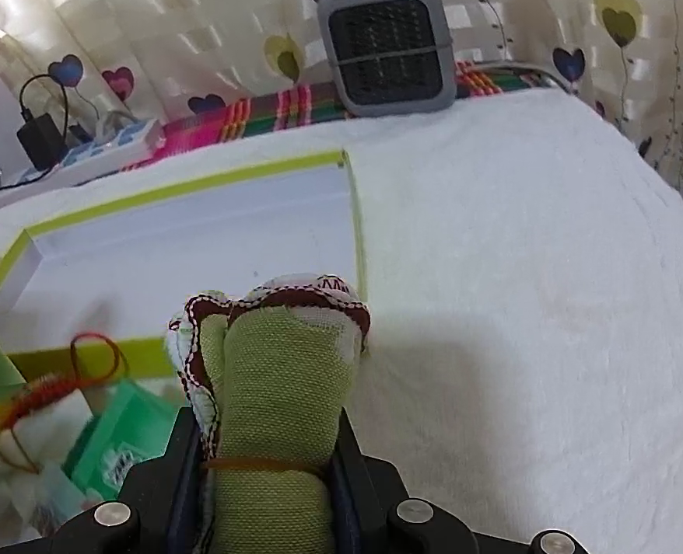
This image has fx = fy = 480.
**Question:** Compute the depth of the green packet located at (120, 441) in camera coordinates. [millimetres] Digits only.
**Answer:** 158

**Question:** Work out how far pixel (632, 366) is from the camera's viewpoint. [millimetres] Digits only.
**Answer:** 193

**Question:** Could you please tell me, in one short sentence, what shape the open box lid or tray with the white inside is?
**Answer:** It is rectangular.

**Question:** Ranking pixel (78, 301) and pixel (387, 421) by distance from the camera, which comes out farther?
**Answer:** pixel (78, 301)

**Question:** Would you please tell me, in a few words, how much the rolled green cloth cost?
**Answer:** Sorry, the photo can't tell me.

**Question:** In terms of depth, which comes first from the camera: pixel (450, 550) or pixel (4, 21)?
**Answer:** pixel (450, 550)

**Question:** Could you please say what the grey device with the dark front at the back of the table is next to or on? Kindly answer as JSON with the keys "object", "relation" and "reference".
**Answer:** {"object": "grey device with a dark front", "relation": "in front of", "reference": "curtain with heart patterns"}

